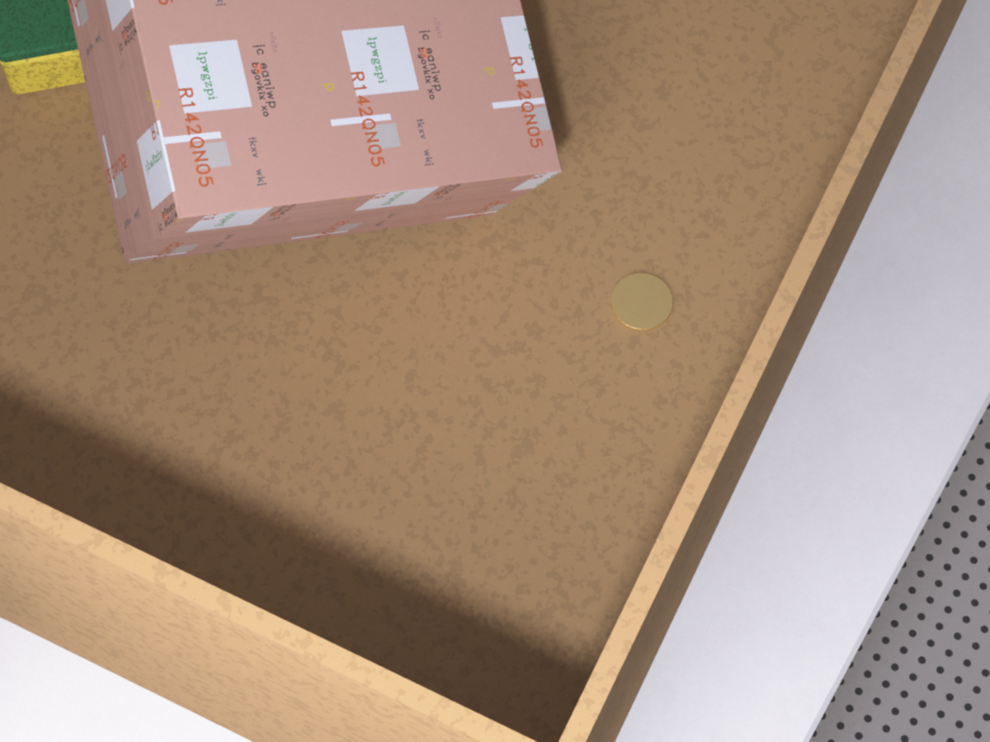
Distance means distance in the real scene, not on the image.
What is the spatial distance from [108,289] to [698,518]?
294mm

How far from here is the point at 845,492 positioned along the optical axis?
85.0 centimetres

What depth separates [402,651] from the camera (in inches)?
32.29

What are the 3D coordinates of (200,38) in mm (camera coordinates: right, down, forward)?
(-104, -117, 781)

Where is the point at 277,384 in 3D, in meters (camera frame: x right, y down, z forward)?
(-0.084, 0.005, 0.861)

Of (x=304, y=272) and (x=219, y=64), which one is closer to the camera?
(x=219, y=64)

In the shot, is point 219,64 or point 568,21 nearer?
point 219,64

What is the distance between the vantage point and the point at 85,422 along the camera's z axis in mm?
854

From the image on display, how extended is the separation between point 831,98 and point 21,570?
0.390m

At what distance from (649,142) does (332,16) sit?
0.161 m

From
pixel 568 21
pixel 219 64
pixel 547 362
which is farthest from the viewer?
pixel 568 21

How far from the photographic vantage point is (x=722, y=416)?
0.678m

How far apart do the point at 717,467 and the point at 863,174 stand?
13.2 cm

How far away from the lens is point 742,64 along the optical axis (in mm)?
920

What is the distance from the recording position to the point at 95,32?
808 millimetres

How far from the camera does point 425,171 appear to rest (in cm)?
80.9

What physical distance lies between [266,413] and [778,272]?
21.0 centimetres

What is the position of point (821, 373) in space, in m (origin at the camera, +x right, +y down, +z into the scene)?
(0.128, 0.001, 0.869)

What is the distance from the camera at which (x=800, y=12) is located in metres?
0.930

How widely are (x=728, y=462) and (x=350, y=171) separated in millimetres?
179

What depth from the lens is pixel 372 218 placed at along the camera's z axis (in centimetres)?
84.1

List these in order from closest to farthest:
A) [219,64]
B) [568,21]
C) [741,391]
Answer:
[741,391] → [219,64] → [568,21]
